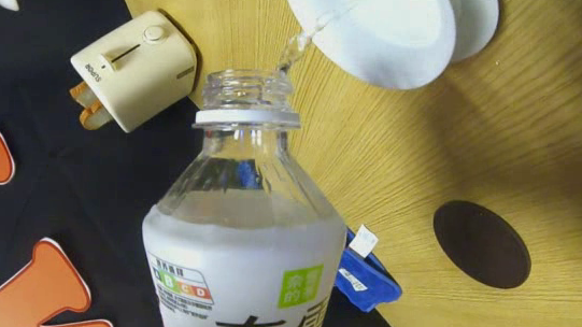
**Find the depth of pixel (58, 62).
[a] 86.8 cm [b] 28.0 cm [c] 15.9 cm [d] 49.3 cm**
[d] 49.3 cm

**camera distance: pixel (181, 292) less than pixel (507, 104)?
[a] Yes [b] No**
[a] Yes

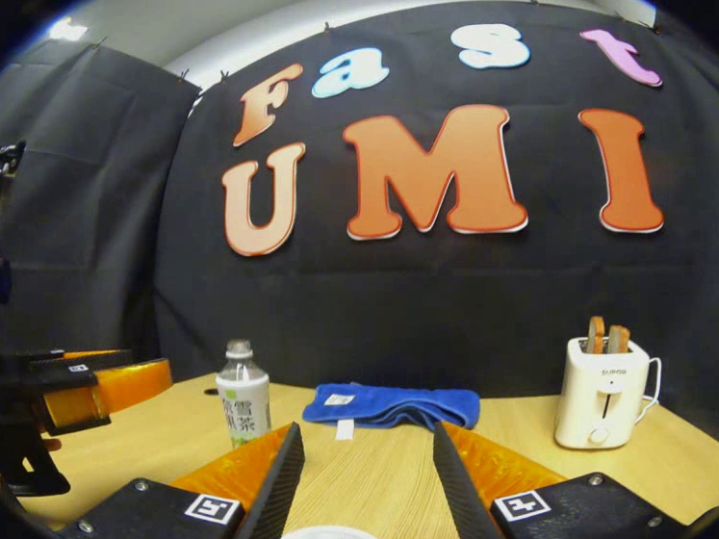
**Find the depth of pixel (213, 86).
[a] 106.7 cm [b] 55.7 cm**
[a] 106.7 cm

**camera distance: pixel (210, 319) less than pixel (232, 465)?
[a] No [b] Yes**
[a] No

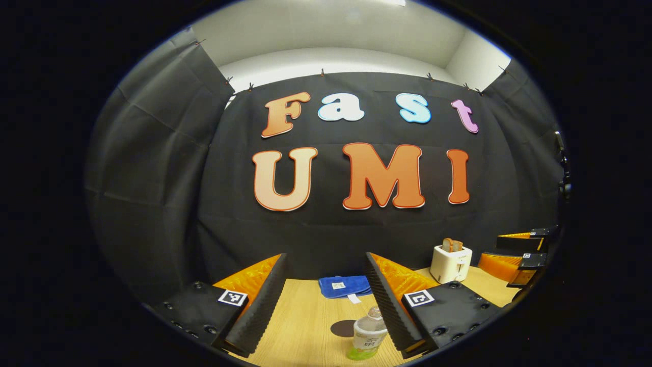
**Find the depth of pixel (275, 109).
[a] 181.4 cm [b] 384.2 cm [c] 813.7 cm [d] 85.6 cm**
[d] 85.6 cm

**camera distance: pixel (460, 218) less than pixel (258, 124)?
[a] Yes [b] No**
[a] Yes

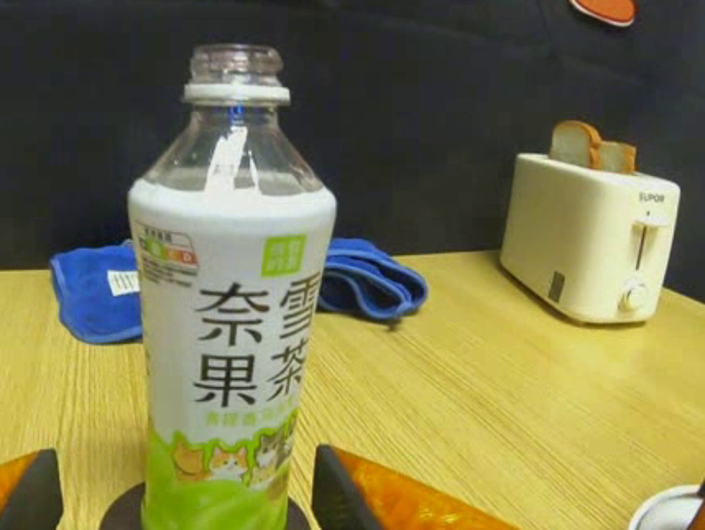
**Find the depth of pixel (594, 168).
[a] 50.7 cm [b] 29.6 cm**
[a] 50.7 cm

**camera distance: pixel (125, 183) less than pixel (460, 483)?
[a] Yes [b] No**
[b] No

